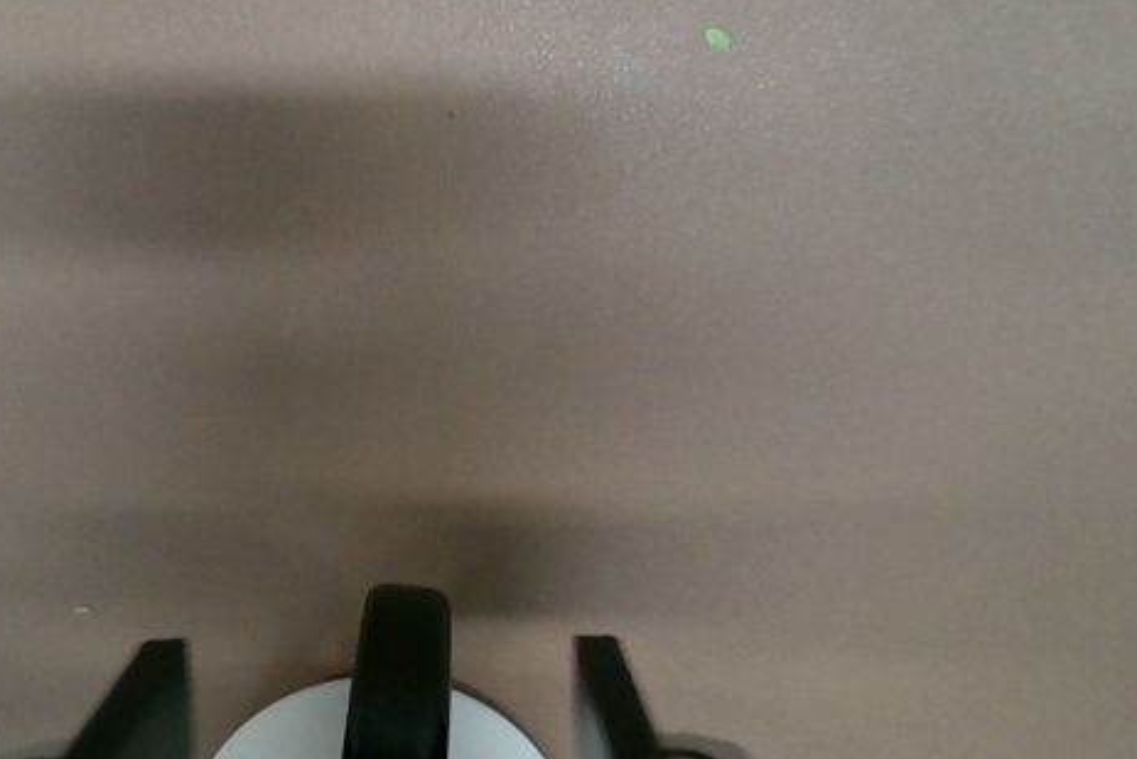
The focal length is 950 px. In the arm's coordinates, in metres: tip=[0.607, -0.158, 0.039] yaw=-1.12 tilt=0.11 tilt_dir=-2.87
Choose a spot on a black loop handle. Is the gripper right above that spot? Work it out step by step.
Black loop handle: pixel (396, 743)
Spot straight below the gripper: (380, 676)
Error right in the picture ≈ 0.004 m
Error up in the picture ≈ -0.004 m
Picture right, in the arm's axes = (cos(yaw), sin(yaw)) = (cos(-1.12), sin(-1.12)) = (0.436, -0.900)
Picture up, in the arm's axes = (-sin(yaw), cos(yaw)) = (0.900, 0.436)
Move = error right × picture right + error up × picture up = 0.004 × (0.436, -0.900) + (-0.004) × (0.900, 0.436) = (-0.002, -0.005) m
New position = tip + move = (0.607, -0.158) + (-0.002, -0.005) = (0.605, -0.163) m
Length of the move = √((-0.002)² + (-0.005)²) = 0.005 m
Lined up (within 0.02 m)? 0.005 < 0.02, so yes
